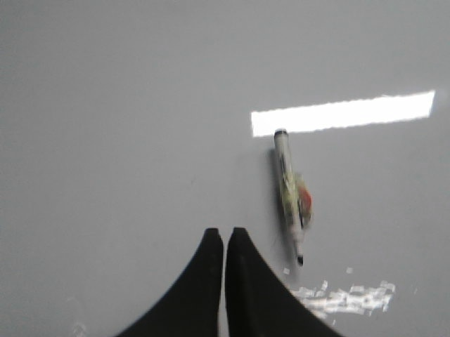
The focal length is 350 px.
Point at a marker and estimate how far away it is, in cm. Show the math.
Pixel: (296, 198)
Edge pixels: (281, 130), (304, 238)
Size in the image = sqrt((304 - 281)**2 + (238 - 130)**2) = 110 px
True size ~ 11.1 cm
Distance = focal length * true size / size in the image = 350 * 11.1 / 110 = 35.3 cm
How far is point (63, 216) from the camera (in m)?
0.34
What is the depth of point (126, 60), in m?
0.43
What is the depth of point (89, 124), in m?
0.39
